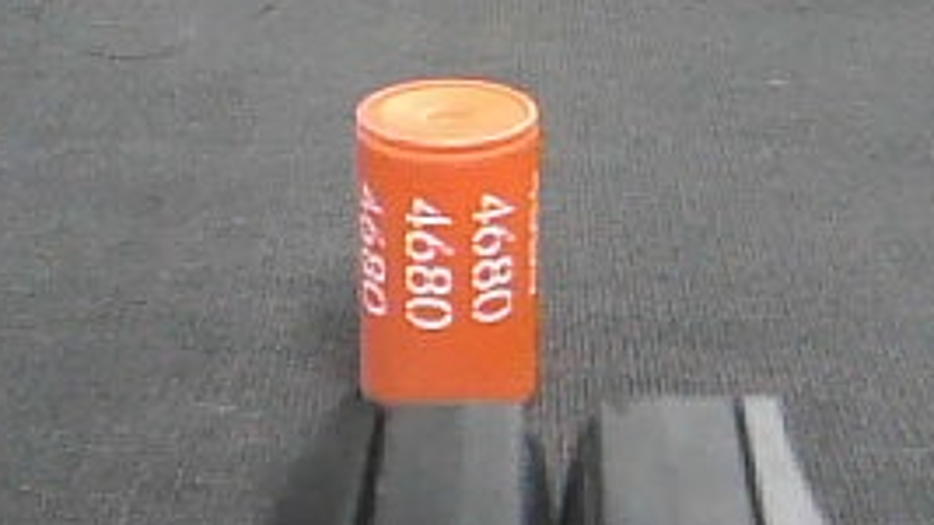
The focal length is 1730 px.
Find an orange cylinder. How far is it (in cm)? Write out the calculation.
Location: (446, 148)
Edge pixels: (362, 241), (536, 241)
Size in pixels = 536 - 362 = 174 px
True size ≈ 4.4 cm
Distance from the camera = focal length * true size / size in pixels = 1730 * 4.4 / 174 = 43.7 cm
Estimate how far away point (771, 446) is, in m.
0.100
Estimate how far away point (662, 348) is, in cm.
46.5
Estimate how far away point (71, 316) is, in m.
0.483
